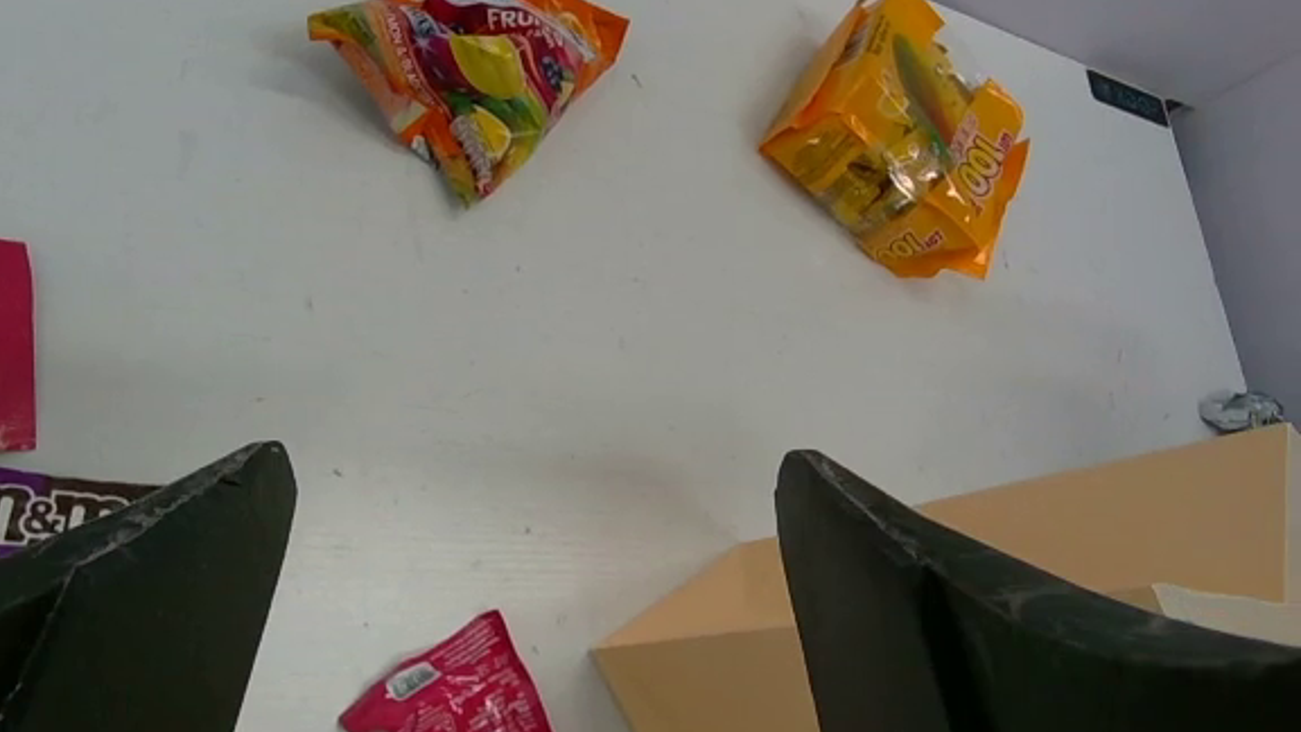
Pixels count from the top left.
need width of the yellow pack located at (911, 150)
Roughly is fine. Reply in plain English. Measured across, the yellow pack located at (911, 150) comes to 16 cm.
Tell me how far into the scene the yellow pack located at (911, 150) sits, measured from the camera. Roughly is fine. Reply in plain English. The yellow pack located at (911, 150) sits 55 cm from the camera.
